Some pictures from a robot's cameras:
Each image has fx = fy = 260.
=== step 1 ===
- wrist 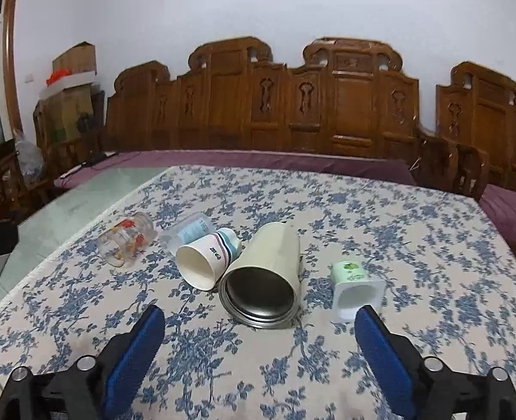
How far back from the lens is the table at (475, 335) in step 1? 233 millimetres
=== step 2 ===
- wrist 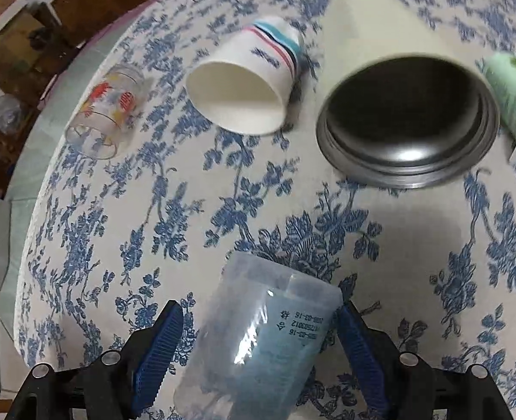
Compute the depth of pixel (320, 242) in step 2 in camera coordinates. 148 millimetres
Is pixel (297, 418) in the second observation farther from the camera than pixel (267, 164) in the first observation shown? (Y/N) N
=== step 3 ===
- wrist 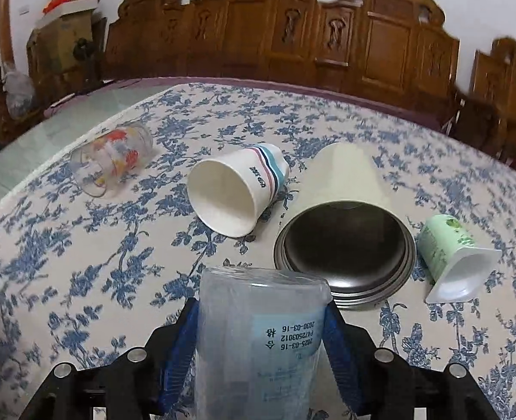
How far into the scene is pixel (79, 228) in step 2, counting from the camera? 241 millimetres
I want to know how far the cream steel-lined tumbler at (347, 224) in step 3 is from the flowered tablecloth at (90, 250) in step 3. 225 millimetres
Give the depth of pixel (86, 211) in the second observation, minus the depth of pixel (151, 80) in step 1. -1324 millimetres
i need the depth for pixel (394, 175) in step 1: 1023 millimetres
